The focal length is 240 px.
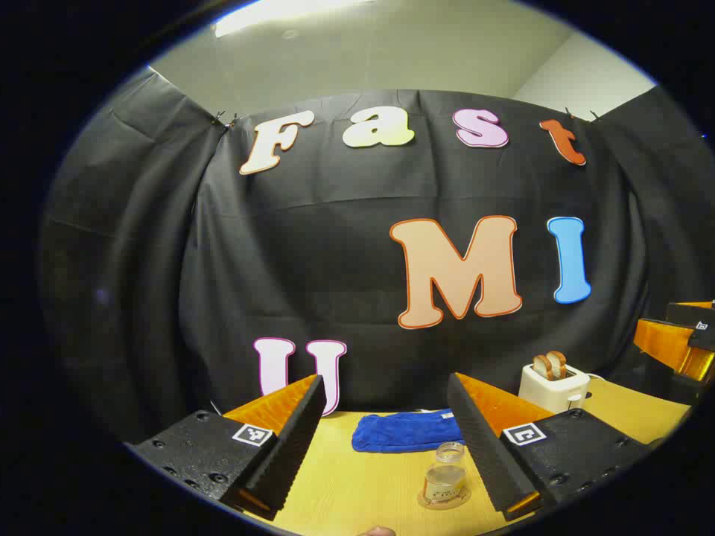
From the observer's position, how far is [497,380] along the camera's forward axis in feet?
1.727

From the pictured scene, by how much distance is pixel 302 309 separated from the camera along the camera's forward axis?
0.629m

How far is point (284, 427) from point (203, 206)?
35.55 inches

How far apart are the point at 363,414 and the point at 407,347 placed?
28.0cm

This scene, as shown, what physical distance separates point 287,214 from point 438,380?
68.5cm

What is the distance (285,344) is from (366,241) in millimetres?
394

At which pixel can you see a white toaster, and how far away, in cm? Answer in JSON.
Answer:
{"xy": [553, 385], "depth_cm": 30.2}

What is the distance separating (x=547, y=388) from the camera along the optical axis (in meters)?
0.313

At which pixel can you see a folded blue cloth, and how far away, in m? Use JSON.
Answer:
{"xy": [405, 430], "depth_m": 0.428}

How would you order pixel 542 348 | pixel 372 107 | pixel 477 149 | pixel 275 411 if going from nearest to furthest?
1. pixel 275 411
2. pixel 542 348
3. pixel 477 149
4. pixel 372 107

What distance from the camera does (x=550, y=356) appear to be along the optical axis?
384 mm

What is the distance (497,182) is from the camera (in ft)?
1.899

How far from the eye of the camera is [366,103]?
29.64 inches

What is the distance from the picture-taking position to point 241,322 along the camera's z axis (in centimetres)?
65.9

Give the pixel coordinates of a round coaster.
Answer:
(442, 500)

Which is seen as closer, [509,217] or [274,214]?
[509,217]

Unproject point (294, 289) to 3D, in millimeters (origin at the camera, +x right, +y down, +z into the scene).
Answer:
(-174, 65, 637)

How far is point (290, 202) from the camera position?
2.240 ft

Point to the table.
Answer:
(337, 484)

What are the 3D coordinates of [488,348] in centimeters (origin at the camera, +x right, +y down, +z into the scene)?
(34.5, 25.0, 53.6)

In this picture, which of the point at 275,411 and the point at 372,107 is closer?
the point at 275,411
